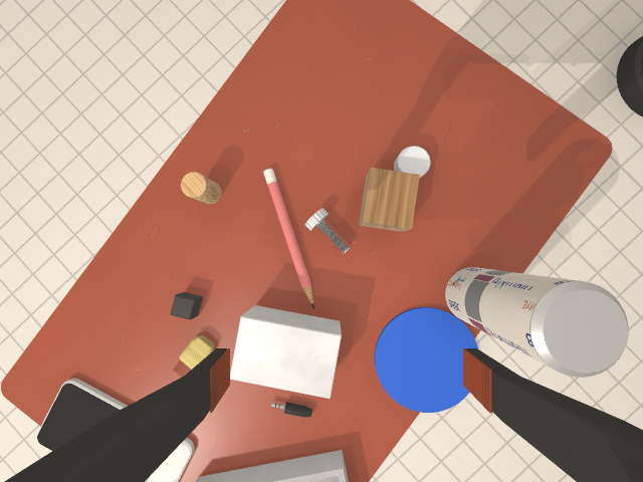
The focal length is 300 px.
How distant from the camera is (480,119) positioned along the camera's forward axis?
0.302m

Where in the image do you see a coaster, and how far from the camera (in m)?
[423,358], 0.294 m

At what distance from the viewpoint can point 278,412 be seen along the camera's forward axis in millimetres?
300

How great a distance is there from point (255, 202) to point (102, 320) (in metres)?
0.197

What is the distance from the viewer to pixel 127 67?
1.033ft

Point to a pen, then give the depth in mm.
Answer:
(288, 233), 295 mm

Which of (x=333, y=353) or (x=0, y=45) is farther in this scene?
(x=0, y=45)

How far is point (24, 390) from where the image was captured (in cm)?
30.9

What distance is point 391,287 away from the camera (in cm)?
30.0

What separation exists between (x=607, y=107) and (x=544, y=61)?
77 mm

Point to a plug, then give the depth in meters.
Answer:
(294, 409), 0.291 meters

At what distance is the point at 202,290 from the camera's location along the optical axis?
30.6 cm

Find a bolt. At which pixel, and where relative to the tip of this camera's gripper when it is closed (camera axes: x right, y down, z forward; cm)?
(322, 225), offset (-1.1, -7.4, 14.7)

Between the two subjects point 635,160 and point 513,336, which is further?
point 635,160

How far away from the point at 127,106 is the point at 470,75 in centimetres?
35.2

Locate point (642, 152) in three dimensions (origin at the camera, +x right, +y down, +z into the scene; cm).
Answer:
(31.5, -8.7, 29.7)

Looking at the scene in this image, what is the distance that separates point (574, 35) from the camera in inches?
11.90

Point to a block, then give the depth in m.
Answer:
(389, 200), 0.264 m

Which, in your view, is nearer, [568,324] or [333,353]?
[568,324]

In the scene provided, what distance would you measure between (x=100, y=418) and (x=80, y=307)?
110 millimetres

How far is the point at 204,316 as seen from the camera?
30.5 cm

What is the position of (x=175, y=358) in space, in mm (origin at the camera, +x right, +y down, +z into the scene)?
(-147, 119, 305)

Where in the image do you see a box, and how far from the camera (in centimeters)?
(286,350), 25.1 centimeters
